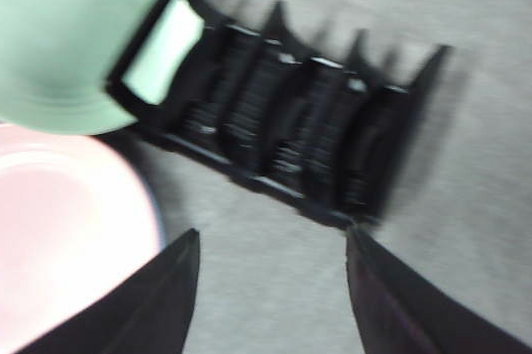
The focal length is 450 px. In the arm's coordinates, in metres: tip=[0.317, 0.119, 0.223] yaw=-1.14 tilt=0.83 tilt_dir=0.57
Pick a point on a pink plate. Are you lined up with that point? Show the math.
Pink plate: at (31, 237)
Where the gripper would land if it went straight down: (310, 307)
Offset right in the image ~ -0.198 m
Offset up in the image ~ 0.046 m
Image right, in the arm's axes = (cos(yaw), sin(yaw)) = (cos(-1.14), sin(-1.14)) = (0.418, -0.909)
Image up, in the arm's axes = (-sin(yaw), cos(yaw)) = (0.909, 0.418)
Move = offset right * image right + offset up * image up = -0.198 * (0.418, -0.909) + 0.046 * (0.909, 0.418) = (-0.041, 0.199) m
Target = tip + move = (0.317, 0.119) + (-0.041, 0.199) = (0.276, 0.318) m
Distance to move = sqrt((-0.041)**2 + 0.199**2) = 0.203 m
Lined up (within 0.02 m)? 0.203 >= 0.02, so no
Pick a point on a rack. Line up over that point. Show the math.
Rack: at (283, 130)
Where the gripper would land if it went straight down: (310, 307)
Offset right in the image ~ -0.016 m
Offset up in the image ~ 0.116 m
Image right, in the arm's axes = (cos(yaw), sin(yaw)) = (cos(-1.14), sin(-1.14)) = (0.418, -0.909)
Image up, in the arm's axes = (-sin(yaw), cos(yaw)) = (0.909, 0.418)
Move = offset right * image right + offset up * image up = -0.016 * (0.418, -0.909) + 0.116 * (0.909, 0.418) = (0.099, 0.063) m
Target = tip + move = (0.317, 0.119) + (0.099, 0.063) = (0.416, 0.182) m
Distance to move = sqrt(0.099**2 + 0.063**2) = 0.117 m
Lined up to begin with (within 0.02 m)? 0.117 >= 0.02, so no
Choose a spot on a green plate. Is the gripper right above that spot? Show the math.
Green plate: at (51, 5)
Where the gripper would land if it went straight down: (310, 307)
Offset right in the image ~ -0.158 m
Offset up in the image ~ 0.174 m
Image right, in the arm's axes = (cos(yaw), sin(yaw)) = (cos(-1.14), sin(-1.14)) = (0.418, -0.909)
Image up, in the arm's axes = (-sin(yaw), cos(yaw)) = (0.909, 0.418)
Move = offset right * image right + offset up * image up = -0.158 * (0.418, -0.909) + 0.174 * (0.909, 0.418) = (0.092, 0.216) m
Target = tip + move = (0.317, 0.119) + (0.092, 0.216) = (0.409, 0.335) m
Distance to move = sqrt(0.092**2 + 0.216**2) = 0.235 m
Lined up (within 0.02 m)? 0.235 >= 0.02, so no
